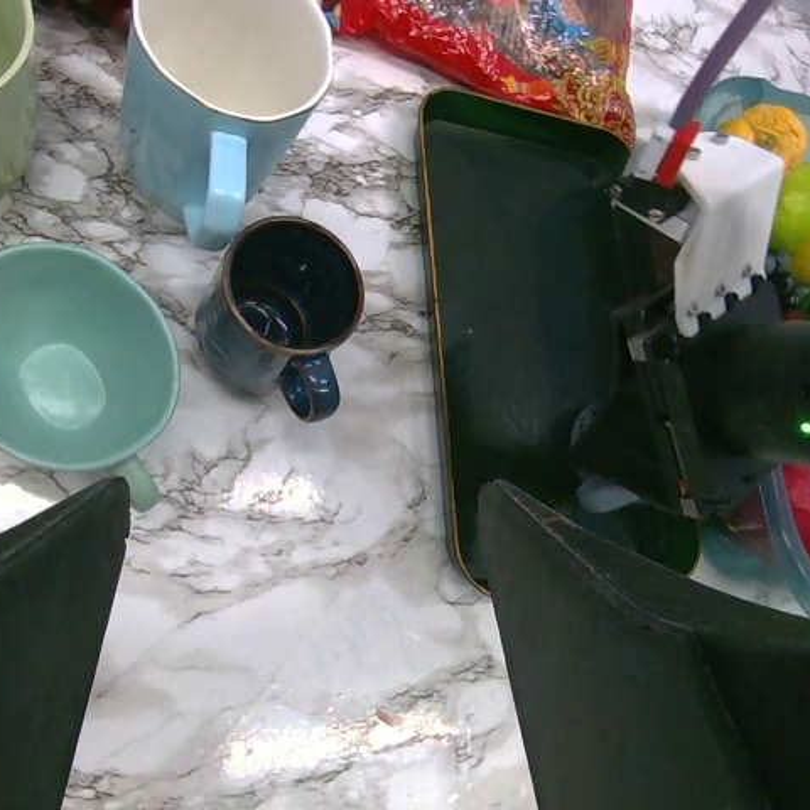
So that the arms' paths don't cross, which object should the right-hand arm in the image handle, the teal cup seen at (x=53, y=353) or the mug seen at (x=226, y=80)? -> the mug
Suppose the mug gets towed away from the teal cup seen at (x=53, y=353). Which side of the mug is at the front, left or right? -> right
